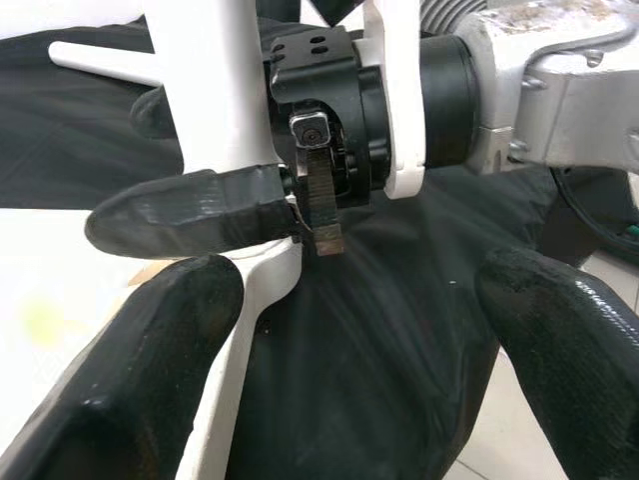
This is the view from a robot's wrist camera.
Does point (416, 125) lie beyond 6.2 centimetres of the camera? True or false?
True.
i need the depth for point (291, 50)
Approx. 13.2 centimetres.
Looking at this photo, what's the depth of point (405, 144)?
Approx. 12.4 centimetres.
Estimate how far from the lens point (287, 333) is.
Approx. 20.2 centimetres.
